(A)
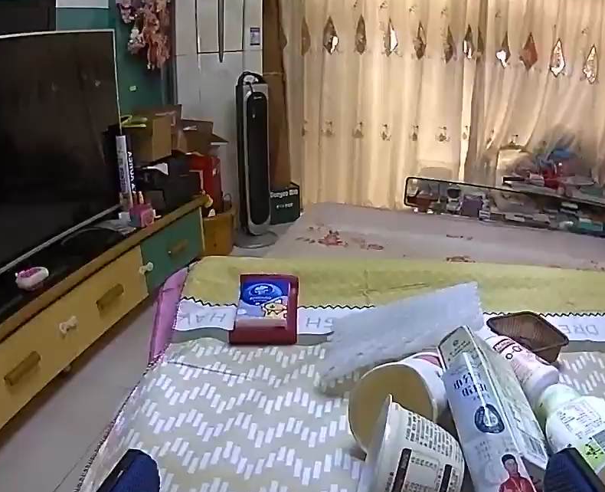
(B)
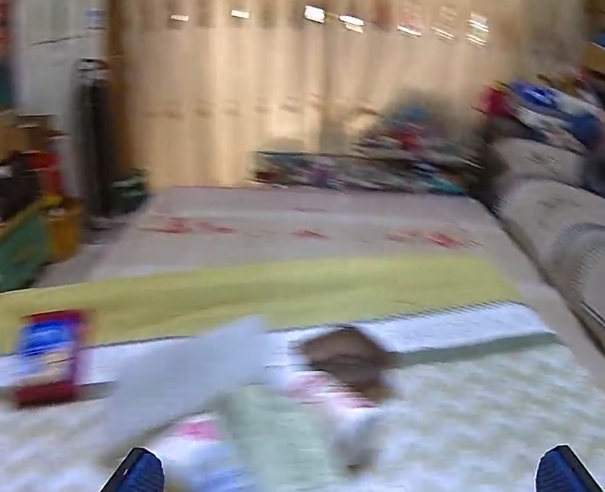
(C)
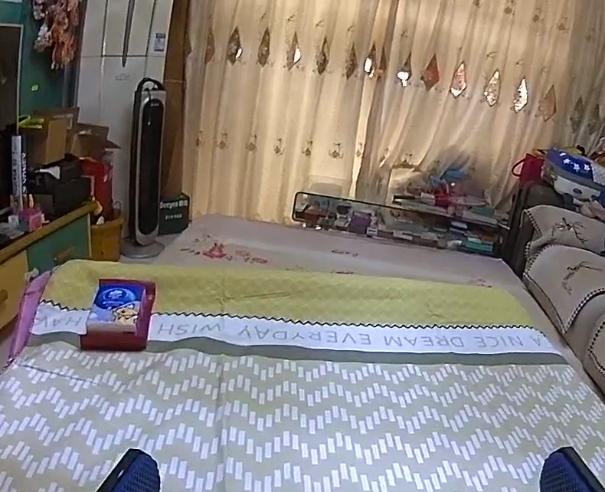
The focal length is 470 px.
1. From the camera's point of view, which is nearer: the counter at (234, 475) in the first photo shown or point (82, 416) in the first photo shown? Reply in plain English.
The counter at (234, 475) in the first photo shown and point (82, 416) in the first photo shown differ in depth, and the closer of them is the counter at (234, 475) in the first photo shown.
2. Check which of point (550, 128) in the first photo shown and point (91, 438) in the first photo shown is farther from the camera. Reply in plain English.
Ranking point (550, 128) in the first photo shown and point (91, 438) in the first photo shown by depth, the farther comes out as point (550, 128) in the first photo shown.
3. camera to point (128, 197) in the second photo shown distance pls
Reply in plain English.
Point (128, 197) in the second photo shown appears at a camera distance of 2.58 m.
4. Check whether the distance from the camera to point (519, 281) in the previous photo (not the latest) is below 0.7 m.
No
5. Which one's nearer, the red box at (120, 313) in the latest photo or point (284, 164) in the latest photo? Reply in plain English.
Between the red box at (120, 313) in the latest photo and point (284, 164) in the latest photo, the one closer to the camera is the red box at (120, 313) in the latest photo.
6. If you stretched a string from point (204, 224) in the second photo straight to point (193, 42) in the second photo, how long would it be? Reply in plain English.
The direct distance between point (204, 224) in the second photo and point (193, 42) in the second photo works out to 1.29 m.
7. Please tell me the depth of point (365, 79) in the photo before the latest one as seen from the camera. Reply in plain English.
Relative to the camera, point (365, 79) in the photo before the latest one sits at a depth of 2.80 m.
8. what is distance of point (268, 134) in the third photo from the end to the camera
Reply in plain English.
Relative to the camera, point (268, 134) in the third photo from the end sits at a depth of 2.59 m.
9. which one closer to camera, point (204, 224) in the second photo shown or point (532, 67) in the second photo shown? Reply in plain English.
Looking at point (204, 224) in the second photo shown and point (532, 67) in the second photo shown, what sits nearer the lens is point (204, 224) in the second photo shown.
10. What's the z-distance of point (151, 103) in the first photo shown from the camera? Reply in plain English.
The distance between the lens and point (151, 103) in the first photo shown is 2.57 m.
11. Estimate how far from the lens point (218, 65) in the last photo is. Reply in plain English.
Measured from the camera, point (218, 65) in the last photo is 2.83 m away.
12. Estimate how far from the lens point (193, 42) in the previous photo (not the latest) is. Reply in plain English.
The range from the camera to point (193, 42) in the previous photo (not the latest) is 2.62 m.
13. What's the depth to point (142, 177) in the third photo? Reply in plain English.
Along the camera's viewing axis, point (142, 177) in the third photo is 2.46 m out.
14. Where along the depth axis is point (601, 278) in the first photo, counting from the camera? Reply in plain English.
Point (601, 278) in the first photo appears at a camera distance of 0.55 m.
